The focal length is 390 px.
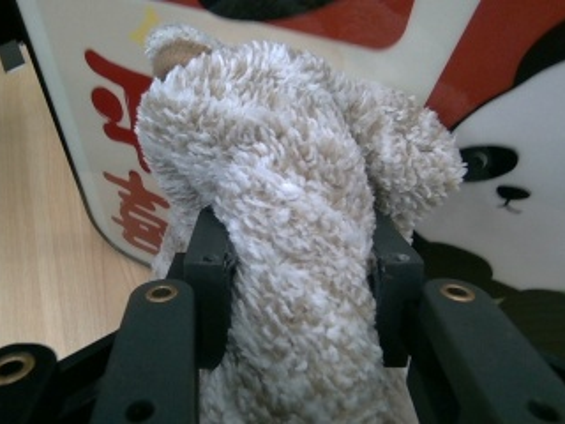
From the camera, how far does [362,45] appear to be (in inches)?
3.78

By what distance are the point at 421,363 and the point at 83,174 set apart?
0.622ft

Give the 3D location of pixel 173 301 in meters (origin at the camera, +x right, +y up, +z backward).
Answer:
(-0.019, -0.016, -0.067)

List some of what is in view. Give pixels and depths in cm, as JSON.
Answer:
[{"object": "shaggy cloth", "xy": [297, 177], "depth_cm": 8.2}, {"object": "board", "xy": [544, 177], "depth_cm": 9.8}]

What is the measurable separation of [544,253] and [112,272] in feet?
0.708

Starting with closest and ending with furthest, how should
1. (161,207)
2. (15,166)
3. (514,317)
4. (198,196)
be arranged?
(198,196), (514,317), (161,207), (15,166)

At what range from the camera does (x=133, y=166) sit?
173 millimetres

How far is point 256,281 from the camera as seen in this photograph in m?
0.077

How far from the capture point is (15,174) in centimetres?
27.8

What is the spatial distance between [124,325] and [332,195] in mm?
47

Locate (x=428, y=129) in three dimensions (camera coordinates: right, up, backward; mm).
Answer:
(30, 17, -83)

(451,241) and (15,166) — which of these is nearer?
(451,241)

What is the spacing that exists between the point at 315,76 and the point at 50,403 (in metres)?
0.077

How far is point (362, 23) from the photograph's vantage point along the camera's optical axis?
0.093 meters

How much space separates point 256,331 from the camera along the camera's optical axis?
2.92 inches

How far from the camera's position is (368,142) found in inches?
3.42

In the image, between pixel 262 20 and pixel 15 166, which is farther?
pixel 15 166

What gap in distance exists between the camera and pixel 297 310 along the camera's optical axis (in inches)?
2.91
